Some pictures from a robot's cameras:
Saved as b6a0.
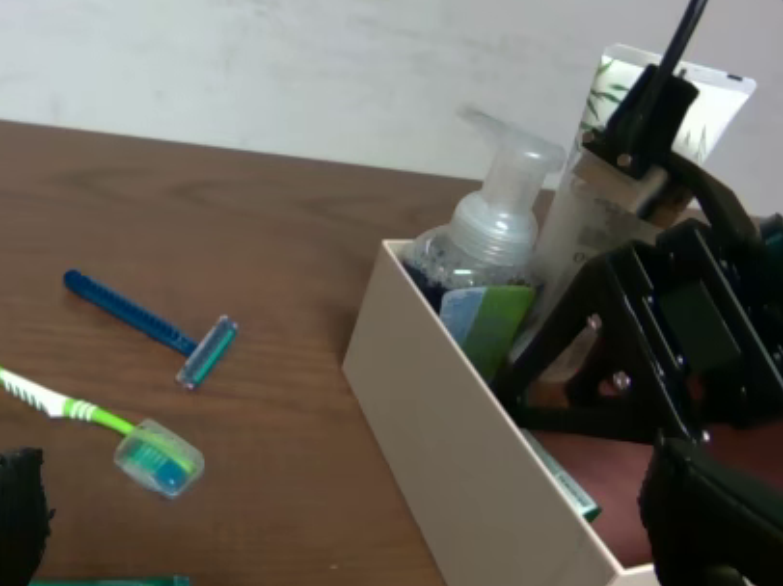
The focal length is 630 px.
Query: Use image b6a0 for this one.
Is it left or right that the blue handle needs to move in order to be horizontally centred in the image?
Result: Right.
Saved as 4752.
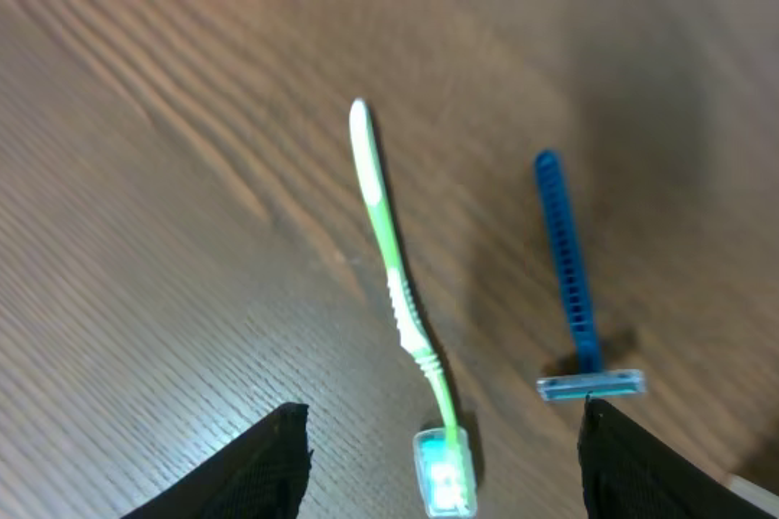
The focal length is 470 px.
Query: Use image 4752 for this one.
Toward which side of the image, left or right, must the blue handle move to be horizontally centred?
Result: Left.
